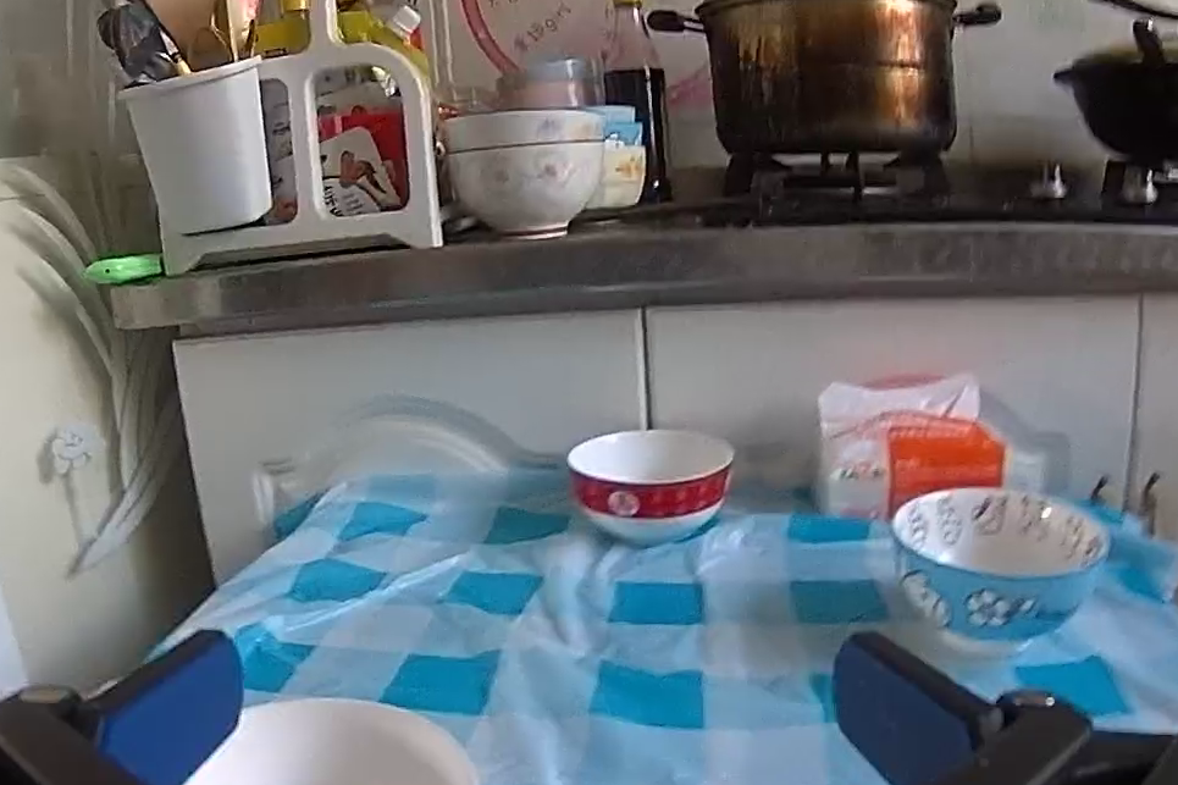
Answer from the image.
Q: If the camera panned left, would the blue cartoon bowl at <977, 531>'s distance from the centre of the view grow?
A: yes
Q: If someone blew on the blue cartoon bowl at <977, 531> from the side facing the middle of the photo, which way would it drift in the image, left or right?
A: right
